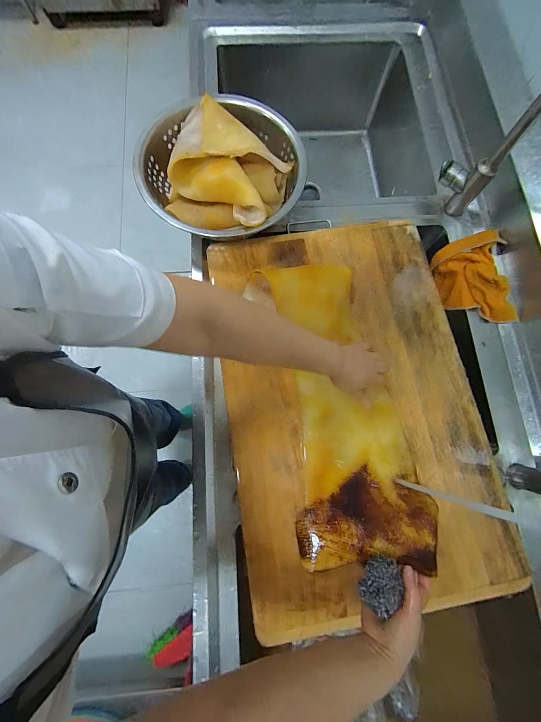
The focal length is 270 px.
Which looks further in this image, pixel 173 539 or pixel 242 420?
pixel 173 539

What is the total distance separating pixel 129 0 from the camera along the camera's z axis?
66.39 inches

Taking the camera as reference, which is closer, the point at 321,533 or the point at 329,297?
the point at 321,533

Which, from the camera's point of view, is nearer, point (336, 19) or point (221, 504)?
point (221, 504)

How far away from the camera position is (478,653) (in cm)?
63.9

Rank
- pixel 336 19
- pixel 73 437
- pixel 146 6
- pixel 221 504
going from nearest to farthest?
pixel 73 437 < pixel 221 504 < pixel 336 19 < pixel 146 6

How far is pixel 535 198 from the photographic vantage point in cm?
50.7

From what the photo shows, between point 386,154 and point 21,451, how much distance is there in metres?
1.23

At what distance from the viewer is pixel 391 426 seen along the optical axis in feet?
1.58

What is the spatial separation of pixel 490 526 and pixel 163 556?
1.20 metres

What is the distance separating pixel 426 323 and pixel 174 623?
1.39 metres

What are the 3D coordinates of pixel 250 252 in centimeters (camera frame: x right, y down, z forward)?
(-4.2, -22.3, 56.2)

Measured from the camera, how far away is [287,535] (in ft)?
1.45

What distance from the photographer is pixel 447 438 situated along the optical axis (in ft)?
1.57

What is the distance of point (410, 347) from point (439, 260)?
0.807ft

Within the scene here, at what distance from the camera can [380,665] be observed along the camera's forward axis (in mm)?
306

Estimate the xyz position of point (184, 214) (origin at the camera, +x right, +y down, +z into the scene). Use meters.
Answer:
(-0.172, -0.292, 0.544)

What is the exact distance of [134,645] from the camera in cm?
101.9

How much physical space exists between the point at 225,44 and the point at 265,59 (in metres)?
0.12

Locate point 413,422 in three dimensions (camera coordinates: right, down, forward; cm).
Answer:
(25.4, 11.0, 48.4)

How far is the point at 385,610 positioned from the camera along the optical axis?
337 millimetres

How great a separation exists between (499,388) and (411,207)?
0.43 meters

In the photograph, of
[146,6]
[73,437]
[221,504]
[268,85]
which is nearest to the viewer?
[73,437]
